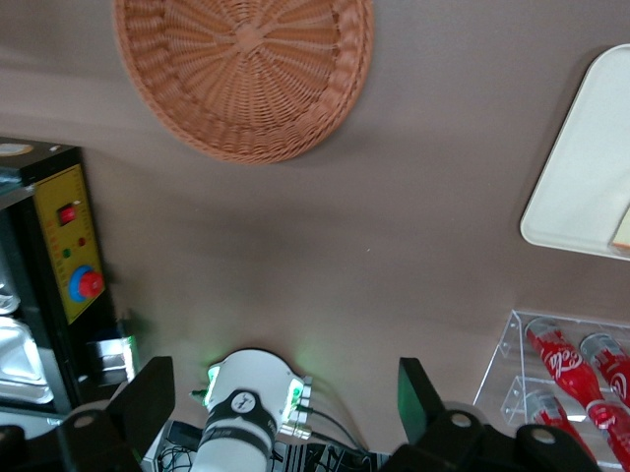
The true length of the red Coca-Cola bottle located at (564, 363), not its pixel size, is 6 in.
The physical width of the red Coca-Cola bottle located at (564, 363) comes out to 2 in.
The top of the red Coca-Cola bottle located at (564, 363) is 6 in above the table.
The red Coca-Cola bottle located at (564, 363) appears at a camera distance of 21 in.
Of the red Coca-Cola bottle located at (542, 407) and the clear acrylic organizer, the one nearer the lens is the red Coca-Cola bottle.
